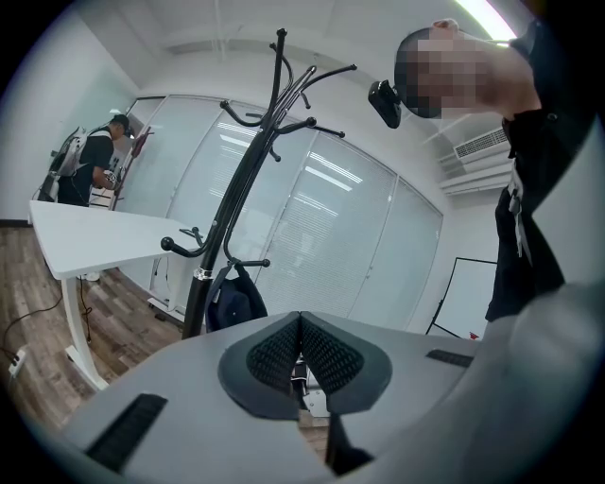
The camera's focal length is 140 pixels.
Tell me how far into the scene point (287, 302) sits, measured from the camera.
=> about 1.30 meters
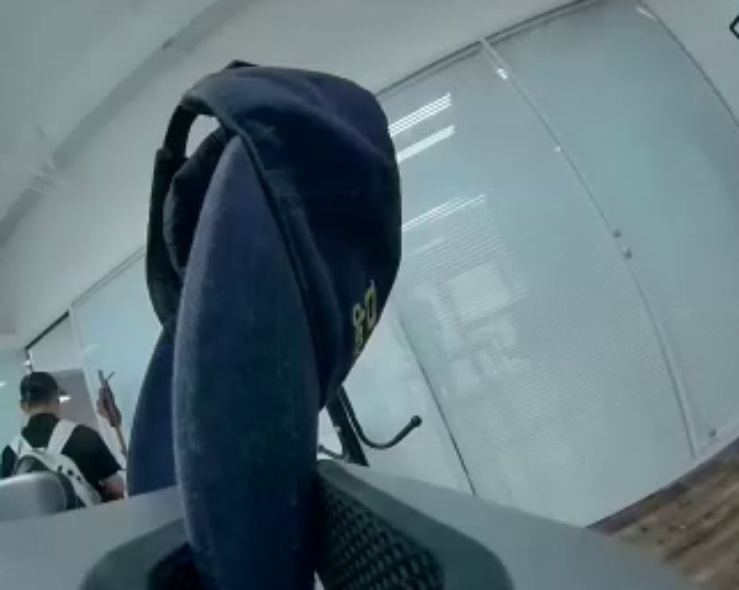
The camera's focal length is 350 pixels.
Tell me how far into the scene point (494, 322) sits, measured from the camera.
=> about 1.49 meters
